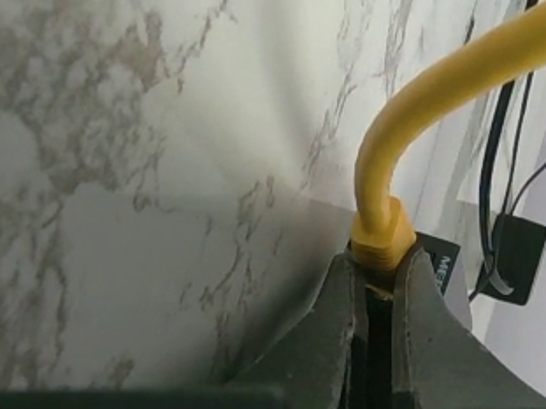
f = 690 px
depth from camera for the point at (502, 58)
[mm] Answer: About 80 mm
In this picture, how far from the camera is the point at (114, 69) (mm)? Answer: About 73 mm
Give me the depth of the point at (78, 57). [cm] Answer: About 6.8 cm
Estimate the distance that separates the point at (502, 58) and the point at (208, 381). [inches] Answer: About 2.7 in
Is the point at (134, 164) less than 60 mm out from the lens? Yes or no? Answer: No
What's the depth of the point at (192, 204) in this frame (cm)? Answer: About 9.5 cm
